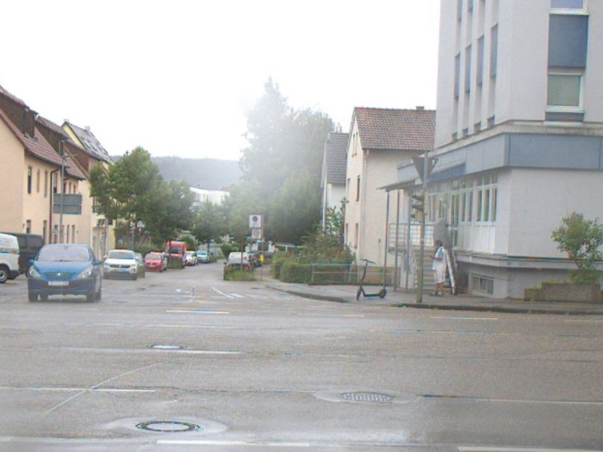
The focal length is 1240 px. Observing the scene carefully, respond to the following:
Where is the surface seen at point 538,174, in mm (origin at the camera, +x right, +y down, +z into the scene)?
(7084, -1434, 37941)

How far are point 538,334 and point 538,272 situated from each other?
14076 mm

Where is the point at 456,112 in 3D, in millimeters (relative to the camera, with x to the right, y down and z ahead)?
(5845, -4077, 47836)

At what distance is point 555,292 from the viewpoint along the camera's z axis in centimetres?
3448

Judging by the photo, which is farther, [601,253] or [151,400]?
[601,253]

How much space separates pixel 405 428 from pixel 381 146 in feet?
202

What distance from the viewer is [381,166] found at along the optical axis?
75.0m

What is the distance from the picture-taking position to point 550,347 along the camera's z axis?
2232 cm

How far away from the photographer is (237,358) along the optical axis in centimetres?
1940

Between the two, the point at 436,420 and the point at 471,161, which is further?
the point at 471,161

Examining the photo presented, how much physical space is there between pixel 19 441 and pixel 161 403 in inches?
111

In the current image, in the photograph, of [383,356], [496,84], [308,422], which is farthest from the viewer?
[496,84]

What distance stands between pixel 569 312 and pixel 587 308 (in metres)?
0.43

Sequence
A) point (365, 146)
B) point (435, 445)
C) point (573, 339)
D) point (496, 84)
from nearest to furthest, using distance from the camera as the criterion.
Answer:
1. point (435, 445)
2. point (573, 339)
3. point (496, 84)
4. point (365, 146)

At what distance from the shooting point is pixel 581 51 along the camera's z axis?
37965 millimetres

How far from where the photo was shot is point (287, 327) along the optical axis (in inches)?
956

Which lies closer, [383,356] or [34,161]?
[383,356]

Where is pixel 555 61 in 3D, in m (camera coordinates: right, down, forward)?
(7.57, -4.65, 38.02)

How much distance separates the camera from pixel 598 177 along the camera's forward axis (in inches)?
1497

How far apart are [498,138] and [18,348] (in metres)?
22.2

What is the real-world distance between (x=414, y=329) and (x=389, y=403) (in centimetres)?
977

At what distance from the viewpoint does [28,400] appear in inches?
573

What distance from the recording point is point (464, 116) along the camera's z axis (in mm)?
45586
